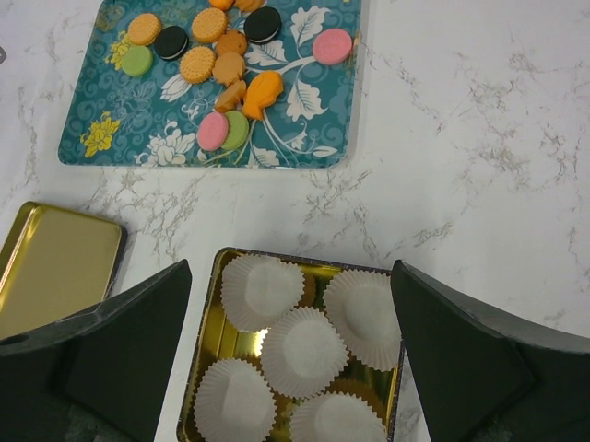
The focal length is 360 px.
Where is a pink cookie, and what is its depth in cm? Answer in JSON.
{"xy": [333, 45], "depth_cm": 39.7}
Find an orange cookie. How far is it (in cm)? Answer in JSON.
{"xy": [197, 63], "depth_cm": 43.5}
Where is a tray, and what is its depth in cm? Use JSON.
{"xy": [219, 341], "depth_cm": 33.4}
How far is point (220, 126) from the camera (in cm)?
39.5
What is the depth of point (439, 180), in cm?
34.1
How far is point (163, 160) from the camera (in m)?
0.430
